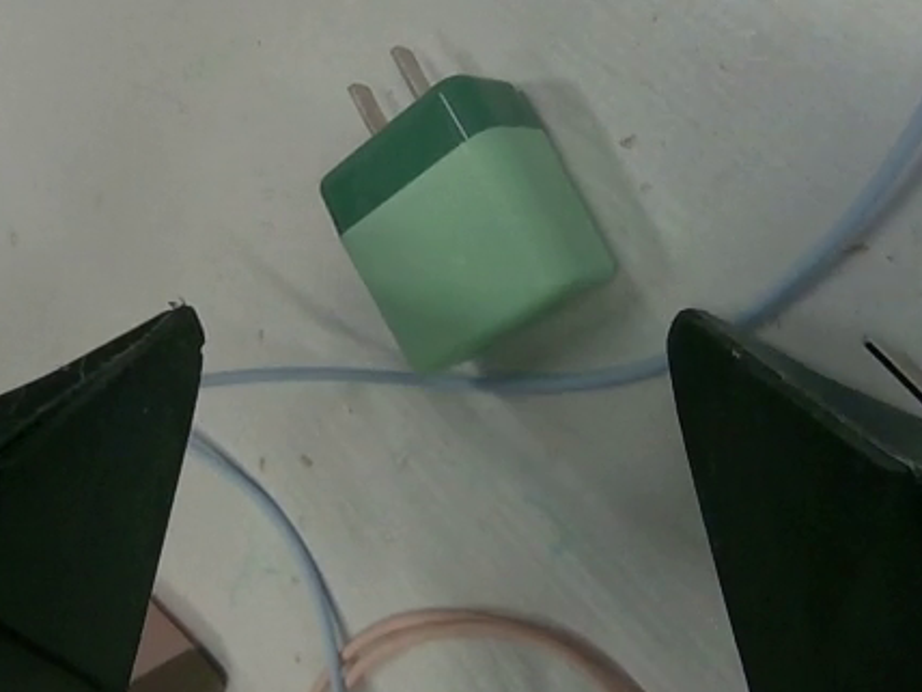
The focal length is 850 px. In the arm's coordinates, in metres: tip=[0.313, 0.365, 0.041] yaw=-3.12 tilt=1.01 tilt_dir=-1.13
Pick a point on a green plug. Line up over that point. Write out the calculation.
Green plug: pixel (470, 236)
Going straight down, the gripper lands at: (447, 328)
Gap right in the image: about 0.005 m
Gap up in the image: about 0.017 m
Image right, in the arm's axes = (cos(yaw), sin(yaw)) = (cos(-3.12), sin(-3.12)) = (-1.000, -0.022)
Image up, in the arm's axes = (-sin(yaw), cos(yaw)) = (0.022, -1.000)
Move = gap right * image right + gap up * image up = 0.005 * (-1.000, -0.022) + 0.017 * (0.022, -1.000) = (-0.005, -0.017) m
Goal = tip + move = (0.313, 0.365) + (-0.005, -0.017) = (0.308, 0.348) m
Distance to move = sqrt((-0.005)^2 + (-0.017)^2) = 0.018 m
Lined up already (within 0.02 m)? 0.018 < 0.02, so yes
